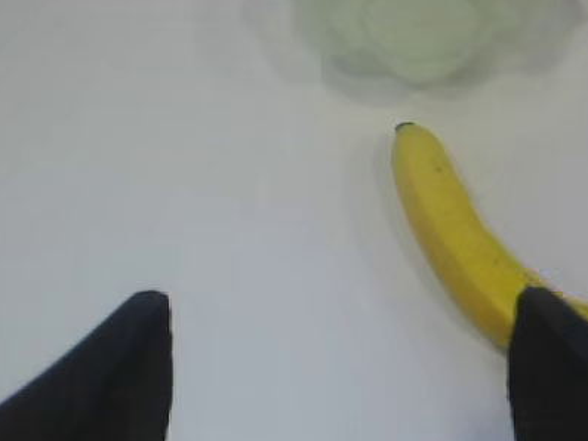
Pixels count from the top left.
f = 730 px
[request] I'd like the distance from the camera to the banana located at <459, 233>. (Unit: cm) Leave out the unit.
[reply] 39.6
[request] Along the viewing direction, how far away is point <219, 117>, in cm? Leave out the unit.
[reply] 50.4
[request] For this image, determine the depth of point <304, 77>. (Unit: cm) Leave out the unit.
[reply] 51.7
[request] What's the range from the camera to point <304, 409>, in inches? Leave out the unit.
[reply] 15.5
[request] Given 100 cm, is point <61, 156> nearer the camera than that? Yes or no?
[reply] yes
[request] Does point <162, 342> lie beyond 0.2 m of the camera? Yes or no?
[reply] no
